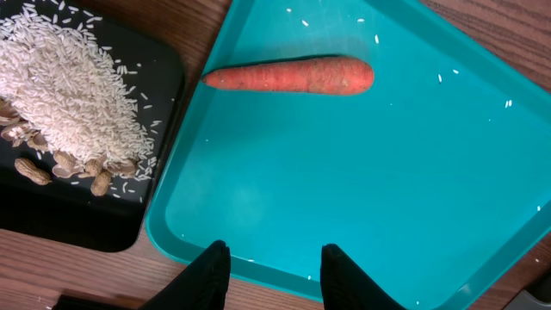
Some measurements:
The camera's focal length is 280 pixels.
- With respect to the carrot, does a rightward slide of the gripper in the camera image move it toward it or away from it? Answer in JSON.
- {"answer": "toward it"}
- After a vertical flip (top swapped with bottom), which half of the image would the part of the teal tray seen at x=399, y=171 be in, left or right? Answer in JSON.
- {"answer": "right"}
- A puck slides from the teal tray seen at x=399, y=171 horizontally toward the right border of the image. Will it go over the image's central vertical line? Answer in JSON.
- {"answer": "no"}
